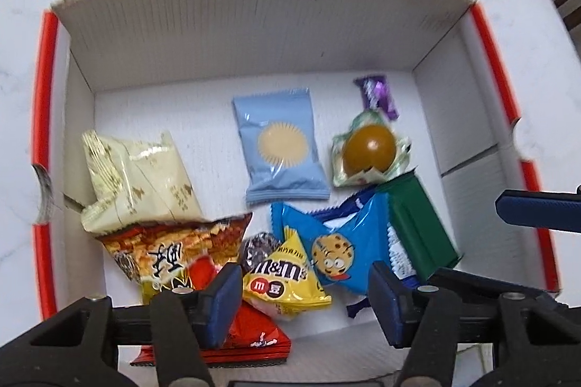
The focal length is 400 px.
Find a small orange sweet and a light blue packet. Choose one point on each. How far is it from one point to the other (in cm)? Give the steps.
Small orange sweet: at (369, 148), depth ≈ 28.5 cm
Light blue packet: at (276, 121), depth ≈ 29.1 cm
Difference across the image ≈ 7.1 cm
Depth difference = 29.1 - 28.5 = 0.6 cm
Straight-line distance = sqrt(difference across the image^2 + depth difference^2) = sqrt(7.1^2 + 0.6^2) = 7.1 cm
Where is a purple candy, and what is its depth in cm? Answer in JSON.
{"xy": [372, 86], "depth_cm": 32.0}
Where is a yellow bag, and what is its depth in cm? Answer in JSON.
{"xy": [282, 286], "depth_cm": 21.3}
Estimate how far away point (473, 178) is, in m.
0.28
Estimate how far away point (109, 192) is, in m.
0.21
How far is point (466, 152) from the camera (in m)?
0.28
